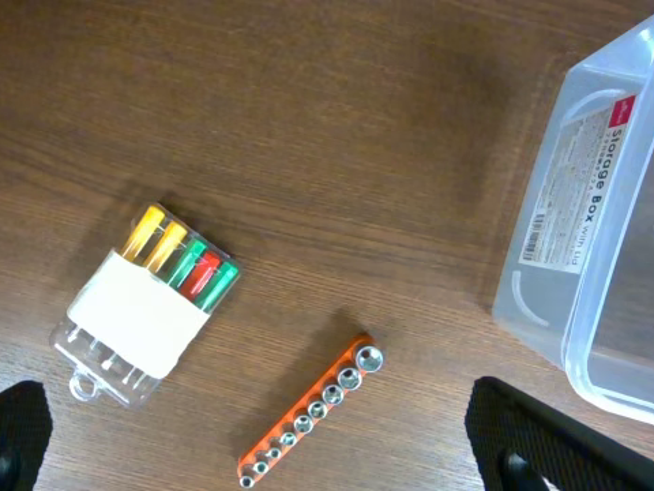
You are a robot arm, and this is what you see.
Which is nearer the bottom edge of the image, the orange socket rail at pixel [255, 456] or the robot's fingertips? the orange socket rail at pixel [255, 456]
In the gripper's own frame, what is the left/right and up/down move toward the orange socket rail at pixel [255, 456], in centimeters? left 0.4 centimeters, then down 16.6 centimeters
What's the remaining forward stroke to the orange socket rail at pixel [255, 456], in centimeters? ~11.9 centimeters
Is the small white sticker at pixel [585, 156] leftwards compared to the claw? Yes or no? no
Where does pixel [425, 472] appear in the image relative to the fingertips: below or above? below
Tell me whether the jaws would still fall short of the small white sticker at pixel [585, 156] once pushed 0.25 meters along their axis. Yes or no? no
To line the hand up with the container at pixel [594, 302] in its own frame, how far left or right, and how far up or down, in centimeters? right 13.4 centimeters, then down 2.5 centimeters
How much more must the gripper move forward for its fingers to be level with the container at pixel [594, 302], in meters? ~0.078 meters
